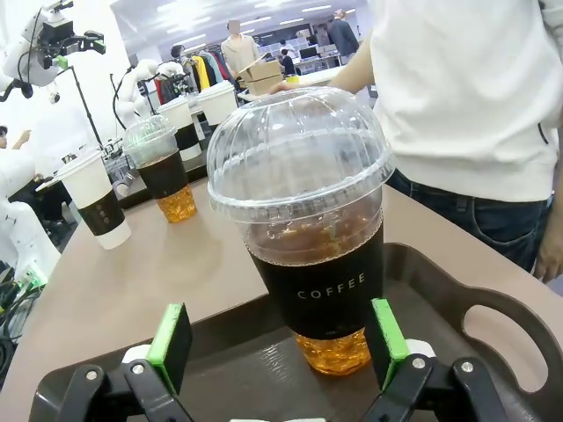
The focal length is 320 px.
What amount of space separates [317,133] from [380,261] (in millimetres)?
78

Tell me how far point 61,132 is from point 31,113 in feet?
1.46

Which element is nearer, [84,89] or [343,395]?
[343,395]

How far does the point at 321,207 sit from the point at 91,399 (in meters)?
0.10

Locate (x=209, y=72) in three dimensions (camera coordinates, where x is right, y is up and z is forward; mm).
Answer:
(-924, 1883, 3705)

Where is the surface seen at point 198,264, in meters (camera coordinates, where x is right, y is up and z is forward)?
(-0.106, -0.056, 0.390)

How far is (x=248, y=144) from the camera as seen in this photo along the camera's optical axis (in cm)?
13.2

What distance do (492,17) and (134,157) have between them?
1.735ft

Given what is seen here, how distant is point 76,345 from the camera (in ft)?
0.99

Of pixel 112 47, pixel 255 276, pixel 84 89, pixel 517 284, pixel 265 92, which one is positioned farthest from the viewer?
pixel 112 47

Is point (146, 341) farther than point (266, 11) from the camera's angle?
No

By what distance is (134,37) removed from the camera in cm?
463.5

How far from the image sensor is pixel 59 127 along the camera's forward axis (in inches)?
80.84

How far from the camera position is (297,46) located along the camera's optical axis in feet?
19.73

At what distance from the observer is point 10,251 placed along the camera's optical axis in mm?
696

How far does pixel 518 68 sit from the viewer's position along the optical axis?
26.3 centimetres

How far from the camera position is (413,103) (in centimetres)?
40.2

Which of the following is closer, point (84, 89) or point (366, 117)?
point (366, 117)

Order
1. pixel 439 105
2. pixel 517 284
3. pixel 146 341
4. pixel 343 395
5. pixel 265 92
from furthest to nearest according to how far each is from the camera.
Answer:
pixel 265 92, pixel 439 105, pixel 146 341, pixel 517 284, pixel 343 395

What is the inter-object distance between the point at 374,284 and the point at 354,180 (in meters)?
0.07

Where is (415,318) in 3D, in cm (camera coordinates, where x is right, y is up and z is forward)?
(10.5, -7.8, 22.8)

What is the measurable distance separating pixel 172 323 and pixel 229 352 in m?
0.15

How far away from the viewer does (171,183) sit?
1.581 ft
